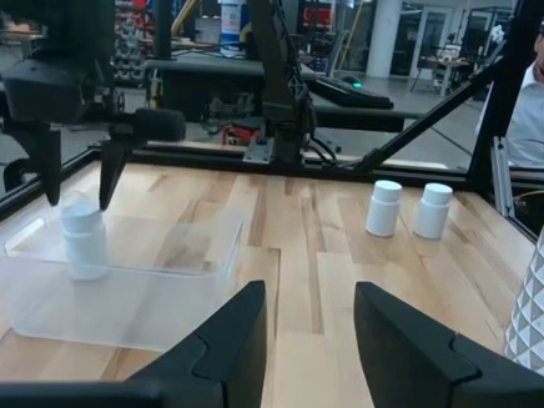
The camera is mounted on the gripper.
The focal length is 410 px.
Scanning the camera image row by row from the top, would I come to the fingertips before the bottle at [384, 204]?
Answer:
no
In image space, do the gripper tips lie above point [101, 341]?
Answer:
yes
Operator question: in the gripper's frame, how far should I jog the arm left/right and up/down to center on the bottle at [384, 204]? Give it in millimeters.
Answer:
132 millimeters to the right, 96 millimeters down
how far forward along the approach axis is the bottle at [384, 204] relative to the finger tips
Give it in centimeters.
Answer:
41.4 centimeters
